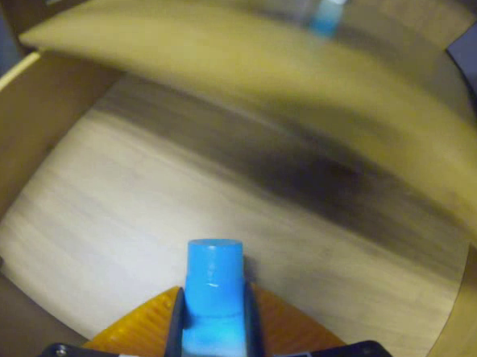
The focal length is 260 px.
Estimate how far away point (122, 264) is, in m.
0.193
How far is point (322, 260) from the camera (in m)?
0.198
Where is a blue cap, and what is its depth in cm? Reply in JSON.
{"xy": [214, 284], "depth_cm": 13.8}
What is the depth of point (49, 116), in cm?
19.4
